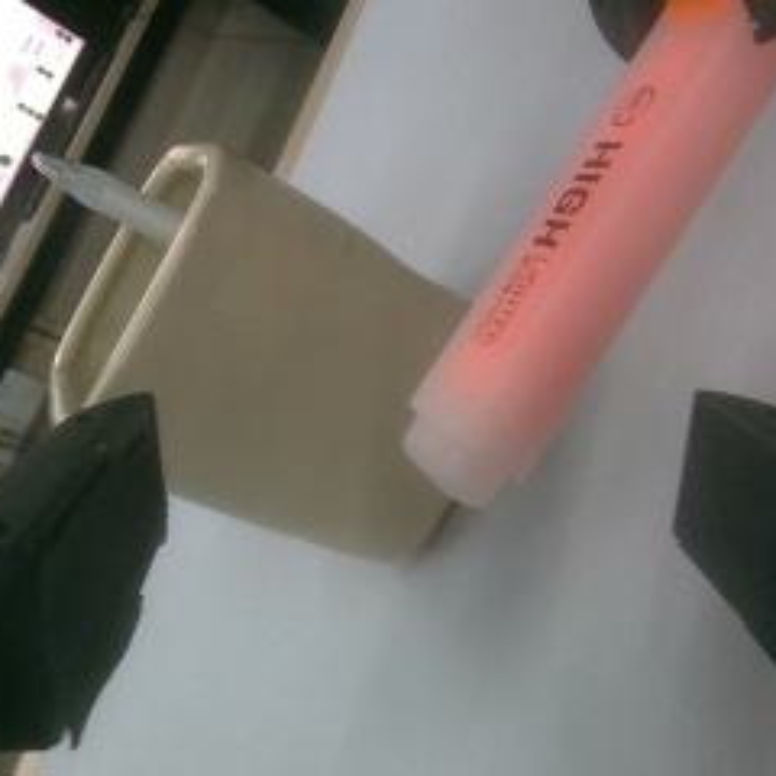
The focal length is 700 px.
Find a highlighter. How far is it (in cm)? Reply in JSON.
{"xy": [560, 299], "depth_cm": 10.3}
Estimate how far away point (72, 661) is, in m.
0.070
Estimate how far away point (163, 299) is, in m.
0.149
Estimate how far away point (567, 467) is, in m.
0.184
